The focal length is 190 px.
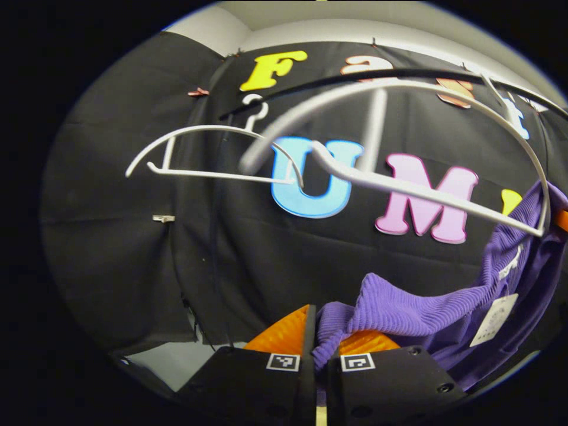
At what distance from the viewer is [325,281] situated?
0.615 meters

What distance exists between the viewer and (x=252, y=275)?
0.729m

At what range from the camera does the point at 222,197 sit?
2.451 ft

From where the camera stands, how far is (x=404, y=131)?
499 millimetres

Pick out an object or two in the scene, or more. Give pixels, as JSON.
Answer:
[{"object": "bare hanger", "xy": [208, 154]}]

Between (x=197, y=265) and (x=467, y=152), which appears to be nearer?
(x=467, y=152)

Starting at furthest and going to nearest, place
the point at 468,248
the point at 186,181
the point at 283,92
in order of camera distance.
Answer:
the point at 186,181 → the point at 468,248 → the point at 283,92

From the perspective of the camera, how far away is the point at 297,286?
65.6 centimetres

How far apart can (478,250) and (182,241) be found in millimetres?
1190

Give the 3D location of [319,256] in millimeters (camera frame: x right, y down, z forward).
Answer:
(118, 168, 617)

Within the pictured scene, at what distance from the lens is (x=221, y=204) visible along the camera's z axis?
0.752 metres

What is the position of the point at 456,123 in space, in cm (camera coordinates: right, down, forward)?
(61.6, -40.3, 40.3)

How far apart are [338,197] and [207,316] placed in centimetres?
95.7

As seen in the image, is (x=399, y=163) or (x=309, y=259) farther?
(x=309, y=259)

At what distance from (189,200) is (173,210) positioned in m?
0.105

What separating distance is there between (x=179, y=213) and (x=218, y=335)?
80.8cm

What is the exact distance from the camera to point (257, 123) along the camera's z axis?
2.299ft

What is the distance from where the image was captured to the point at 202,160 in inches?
31.75
